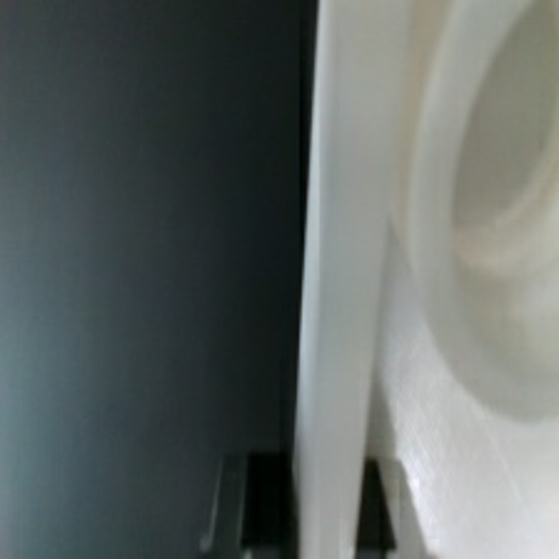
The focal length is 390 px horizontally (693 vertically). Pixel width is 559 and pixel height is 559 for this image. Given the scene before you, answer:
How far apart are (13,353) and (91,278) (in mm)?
28

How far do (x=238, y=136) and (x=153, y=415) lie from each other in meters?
0.051

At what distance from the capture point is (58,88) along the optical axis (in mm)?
90

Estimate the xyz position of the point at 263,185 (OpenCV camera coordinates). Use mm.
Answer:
(-5, -12, 92)

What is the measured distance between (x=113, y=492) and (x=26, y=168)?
0.056m

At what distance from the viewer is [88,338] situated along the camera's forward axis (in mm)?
105

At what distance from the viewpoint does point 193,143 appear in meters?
0.090

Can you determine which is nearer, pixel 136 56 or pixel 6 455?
pixel 136 56

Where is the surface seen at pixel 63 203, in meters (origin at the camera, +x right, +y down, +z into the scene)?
(-0.054, -0.010, 0.097)

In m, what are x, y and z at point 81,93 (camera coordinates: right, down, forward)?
(-0.046, -0.023, 0.090)

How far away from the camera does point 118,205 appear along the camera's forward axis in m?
0.096

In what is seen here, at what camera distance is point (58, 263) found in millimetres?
101

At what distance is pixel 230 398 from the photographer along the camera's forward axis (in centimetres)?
10.6

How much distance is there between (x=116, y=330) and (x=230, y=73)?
50mm

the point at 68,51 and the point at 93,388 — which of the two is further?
the point at 93,388

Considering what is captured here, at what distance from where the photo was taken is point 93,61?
88 millimetres

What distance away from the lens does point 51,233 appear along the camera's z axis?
9.9 centimetres

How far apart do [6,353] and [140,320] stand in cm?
4.0

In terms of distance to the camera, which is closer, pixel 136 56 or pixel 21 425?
pixel 136 56

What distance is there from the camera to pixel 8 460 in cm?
11.7
